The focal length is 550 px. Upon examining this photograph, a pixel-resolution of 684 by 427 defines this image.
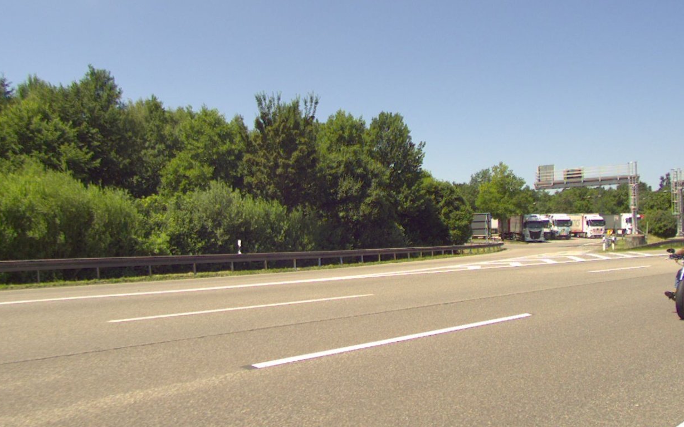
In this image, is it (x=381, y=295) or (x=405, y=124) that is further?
(x=405, y=124)

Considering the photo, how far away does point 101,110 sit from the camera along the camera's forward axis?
41.0m

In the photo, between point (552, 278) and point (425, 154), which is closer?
point (552, 278)

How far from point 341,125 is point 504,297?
32.8 metres

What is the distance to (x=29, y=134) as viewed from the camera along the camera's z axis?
35.0 m

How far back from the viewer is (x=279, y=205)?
32652 mm

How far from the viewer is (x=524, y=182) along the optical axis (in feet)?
262

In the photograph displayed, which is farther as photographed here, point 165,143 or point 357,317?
point 165,143

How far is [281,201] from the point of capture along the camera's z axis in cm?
3503

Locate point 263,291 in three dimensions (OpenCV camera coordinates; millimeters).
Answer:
(-1877, 1782, 12901)

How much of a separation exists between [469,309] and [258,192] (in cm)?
2450

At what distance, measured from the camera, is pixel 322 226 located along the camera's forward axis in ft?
123

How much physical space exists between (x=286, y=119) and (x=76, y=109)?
16643 mm

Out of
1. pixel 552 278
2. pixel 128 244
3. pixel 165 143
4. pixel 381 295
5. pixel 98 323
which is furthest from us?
pixel 165 143

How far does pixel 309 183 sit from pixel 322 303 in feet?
93.8

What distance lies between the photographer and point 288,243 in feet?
107

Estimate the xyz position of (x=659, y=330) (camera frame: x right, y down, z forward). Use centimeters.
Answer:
(469, 168, 866)

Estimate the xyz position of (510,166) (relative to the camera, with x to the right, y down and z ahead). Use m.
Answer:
(23.84, -6.41, 82.02)

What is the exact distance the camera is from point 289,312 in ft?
31.5

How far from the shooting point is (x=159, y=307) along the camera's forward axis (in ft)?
33.2

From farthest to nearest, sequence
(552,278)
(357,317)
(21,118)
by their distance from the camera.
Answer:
(21,118) > (552,278) > (357,317)

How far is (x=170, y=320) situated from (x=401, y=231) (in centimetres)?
3405

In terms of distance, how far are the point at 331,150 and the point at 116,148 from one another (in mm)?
16680
